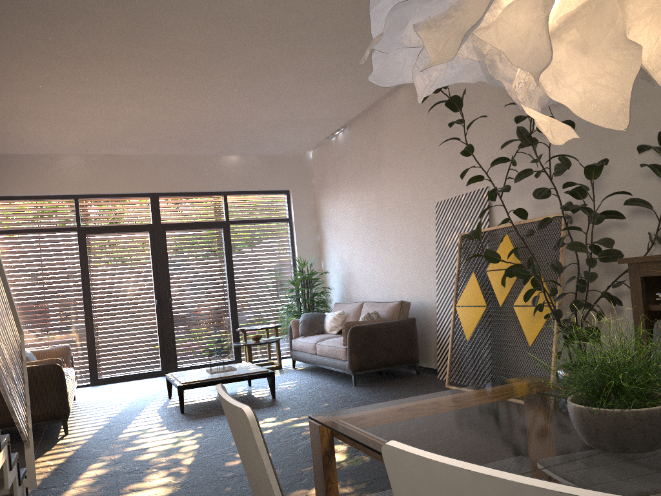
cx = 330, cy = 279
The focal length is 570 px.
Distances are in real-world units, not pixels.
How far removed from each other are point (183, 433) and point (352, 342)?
2262 mm

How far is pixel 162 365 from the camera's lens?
904 centimetres

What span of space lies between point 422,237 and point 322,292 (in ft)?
9.14

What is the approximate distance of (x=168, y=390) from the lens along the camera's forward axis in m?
6.88

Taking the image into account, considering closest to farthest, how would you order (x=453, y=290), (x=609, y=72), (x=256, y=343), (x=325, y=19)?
(x=609, y=72)
(x=325, y=19)
(x=453, y=290)
(x=256, y=343)

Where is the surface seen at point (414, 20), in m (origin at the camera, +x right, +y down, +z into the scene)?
(0.21, -0.66, 1.46)

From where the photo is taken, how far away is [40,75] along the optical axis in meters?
5.44

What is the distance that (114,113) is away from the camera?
6726 millimetres

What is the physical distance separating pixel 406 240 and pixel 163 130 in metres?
3.51

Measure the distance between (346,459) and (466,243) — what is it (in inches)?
119

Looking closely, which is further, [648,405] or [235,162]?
[235,162]

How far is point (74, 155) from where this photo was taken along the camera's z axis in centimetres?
860

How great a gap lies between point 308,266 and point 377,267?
212 centimetres

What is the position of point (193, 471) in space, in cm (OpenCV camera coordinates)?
(-93, 130, 388)

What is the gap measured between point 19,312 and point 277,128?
4.64m

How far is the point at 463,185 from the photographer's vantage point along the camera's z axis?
20.1ft

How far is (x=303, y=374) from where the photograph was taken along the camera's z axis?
7.85 metres

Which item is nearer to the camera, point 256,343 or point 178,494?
point 178,494

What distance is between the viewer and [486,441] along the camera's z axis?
1.51m

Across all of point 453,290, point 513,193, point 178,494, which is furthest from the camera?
point 453,290

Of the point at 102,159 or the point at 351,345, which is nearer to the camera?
the point at 351,345

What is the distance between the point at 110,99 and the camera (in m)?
6.24

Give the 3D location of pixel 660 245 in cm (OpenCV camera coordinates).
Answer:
(235, -24, 407)
